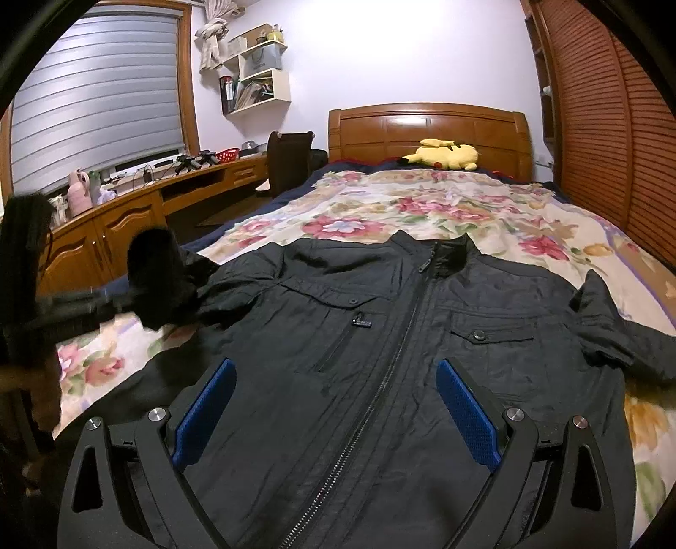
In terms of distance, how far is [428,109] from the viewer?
4.483 feet

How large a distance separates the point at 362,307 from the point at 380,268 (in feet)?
0.389

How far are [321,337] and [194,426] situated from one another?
0.701ft

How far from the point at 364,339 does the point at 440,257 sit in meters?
0.229

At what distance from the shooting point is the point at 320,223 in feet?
2.306

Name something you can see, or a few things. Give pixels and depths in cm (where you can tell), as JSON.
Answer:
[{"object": "cream blanket", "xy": [423, 211], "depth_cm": 73.9}, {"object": "yellow plush", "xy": [444, 154], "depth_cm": 128.3}, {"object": "grey blind", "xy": [97, 97]}, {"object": "black zip-up jacket", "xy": [406, 359], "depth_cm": 24.3}, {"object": "long wooden desk", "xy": [127, 220], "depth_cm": 81.9}, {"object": "pale wall", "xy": [380, 55]}]

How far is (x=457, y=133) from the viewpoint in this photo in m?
1.352

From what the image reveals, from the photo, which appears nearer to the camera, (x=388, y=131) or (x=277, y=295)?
(x=277, y=295)

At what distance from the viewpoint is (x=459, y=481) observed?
5.07 inches

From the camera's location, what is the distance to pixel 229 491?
0.136 metres

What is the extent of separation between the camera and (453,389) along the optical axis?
94mm

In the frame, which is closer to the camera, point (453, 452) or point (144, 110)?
point (453, 452)

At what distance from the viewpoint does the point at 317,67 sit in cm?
142.1

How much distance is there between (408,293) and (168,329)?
353mm

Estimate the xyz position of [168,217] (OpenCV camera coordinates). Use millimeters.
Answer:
(-803, -347, 1068)

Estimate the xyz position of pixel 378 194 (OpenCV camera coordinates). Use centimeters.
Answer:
(15.8, -36.9, 98.7)

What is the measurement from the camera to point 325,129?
5.474 feet

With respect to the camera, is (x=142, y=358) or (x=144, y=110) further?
(x=144, y=110)
